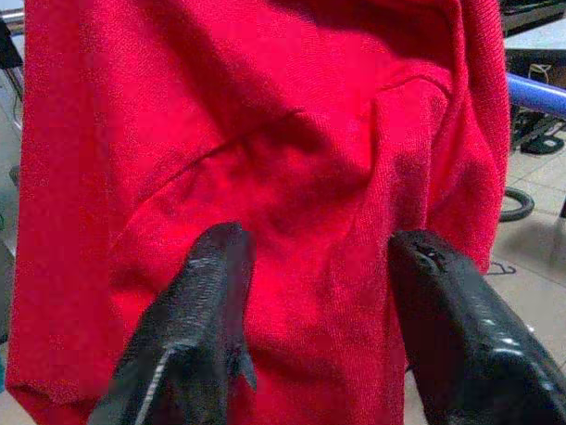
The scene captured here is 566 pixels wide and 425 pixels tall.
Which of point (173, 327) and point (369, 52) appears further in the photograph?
point (369, 52)

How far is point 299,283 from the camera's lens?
102 millimetres

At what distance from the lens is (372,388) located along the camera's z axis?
0.307ft

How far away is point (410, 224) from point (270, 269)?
0.133 ft

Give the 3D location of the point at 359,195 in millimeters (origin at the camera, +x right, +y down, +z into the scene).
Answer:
(21, -4, 101)

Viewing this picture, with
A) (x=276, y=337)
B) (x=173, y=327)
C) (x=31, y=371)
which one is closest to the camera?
(x=173, y=327)

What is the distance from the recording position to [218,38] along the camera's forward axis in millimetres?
101

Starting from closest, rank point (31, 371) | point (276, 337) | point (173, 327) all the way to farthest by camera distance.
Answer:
point (173, 327) → point (276, 337) → point (31, 371)

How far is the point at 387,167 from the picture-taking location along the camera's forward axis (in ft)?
0.32

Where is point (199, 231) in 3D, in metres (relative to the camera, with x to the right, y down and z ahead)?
(-0.024, 0.006, 0.107)

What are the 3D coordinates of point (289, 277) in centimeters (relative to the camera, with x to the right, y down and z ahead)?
(0.2, 1.8, 10.4)

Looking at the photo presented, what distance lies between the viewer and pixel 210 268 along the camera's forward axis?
7.4 centimetres

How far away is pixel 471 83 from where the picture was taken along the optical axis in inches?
4.30

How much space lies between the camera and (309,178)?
0.10 m

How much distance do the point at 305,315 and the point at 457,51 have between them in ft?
0.28

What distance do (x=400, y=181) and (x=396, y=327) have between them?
38 mm

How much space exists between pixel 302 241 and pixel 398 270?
0.094 ft

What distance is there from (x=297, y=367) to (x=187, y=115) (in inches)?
3.04

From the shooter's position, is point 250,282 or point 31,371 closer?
point 250,282

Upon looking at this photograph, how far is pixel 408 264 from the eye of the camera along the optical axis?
8.5cm

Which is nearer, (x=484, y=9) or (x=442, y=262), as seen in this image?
(x=442, y=262)

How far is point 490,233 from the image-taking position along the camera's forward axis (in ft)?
0.36

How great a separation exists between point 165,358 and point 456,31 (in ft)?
0.35
